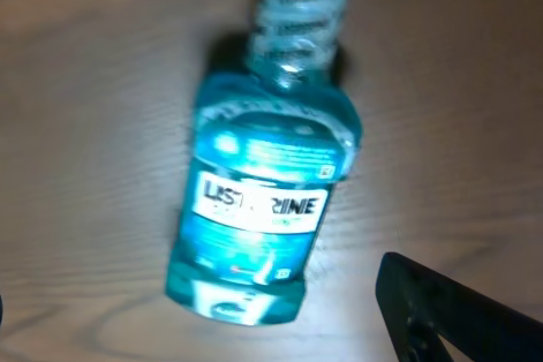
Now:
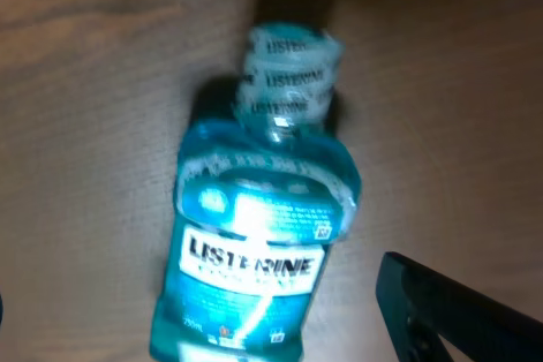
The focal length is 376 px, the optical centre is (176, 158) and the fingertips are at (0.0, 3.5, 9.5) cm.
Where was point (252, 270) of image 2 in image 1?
[260, 208]
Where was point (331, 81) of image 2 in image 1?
[336, 31]
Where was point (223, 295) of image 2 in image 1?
[233, 233]
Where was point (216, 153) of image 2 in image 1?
[229, 100]
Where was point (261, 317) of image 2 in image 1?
[267, 254]
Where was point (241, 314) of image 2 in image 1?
[249, 251]
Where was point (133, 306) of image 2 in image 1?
[149, 252]
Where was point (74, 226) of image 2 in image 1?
[95, 177]
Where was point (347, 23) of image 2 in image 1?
out of view
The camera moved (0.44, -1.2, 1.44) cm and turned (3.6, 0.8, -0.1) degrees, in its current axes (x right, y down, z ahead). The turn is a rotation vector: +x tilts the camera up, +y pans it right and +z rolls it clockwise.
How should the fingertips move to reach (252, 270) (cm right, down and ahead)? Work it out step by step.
Match in image 1: (260, 208)
Lens distortion: small
Without the rotation = (260, 208) rotated by (-3.6, -0.8, 0.1) degrees = (255, 232)
Disparity in y = 232 - 270 = -38 px
Pixels from centre = 232 - 158 = 74 px
Depth = (focal length * move down - pixels from centre * move ahead) / disparity = (376 * (-1.2) - 74 * 1.44) / (-38) = (-451.2 - 106.56) / (-38) = -557.76 / (-38) = 14.7 cm
Right of the camera = (x - centre x) * depth / focal length = (252 - 176) * 14.7 / 376 = 3.0 cm
Down from the camera = (y - centre y) * depth / focal length = (270 - 158) * 14.7 / 376 = 4.4 cm
Offset = (right, down, depth) - fingertips = (3.0, 4.4, 14.7) - (0.0, 3.5, 9.5) = (3.0, 0.9, 5.2) cm
Is that point where the fingertips would close? no
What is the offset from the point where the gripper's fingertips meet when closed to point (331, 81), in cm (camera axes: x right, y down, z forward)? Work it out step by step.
Match in image 1: (336, 31)
Lens distortion: small
Without the rotation = (336, 31) rotated by (-3.6, -0.8, 0.1) degrees = (327, 58)
Disparity in y = 58 - 81 = -23 px
Pixels from centre = 58 - 158 = -100 px
Depth = (focal length * move down - pixels from centre * move ahead) / disparity = (376 * (-1.2) - (-100) * 1.44) / (-23) = (-451.2 - (-144)) / (-23) = -307.2 / (-23) = 13.4 cm
Right of the camera = (x - centre x) * depth / focal length = (331 - 176) * 13.4 / 376 = 5.5 cm
Down from the camera = (y - centre y) * depth / focal length = (81 - 158) * 13.4 / 376 = -2.7 cm
Offset = (right, down, depth) - fingertips = (5.5, -2.7, 13.4) - (0.0, 3.5, 9.5) = (5.5, -6.2, 3.9) cm
Is that point where the fingertips would close? no
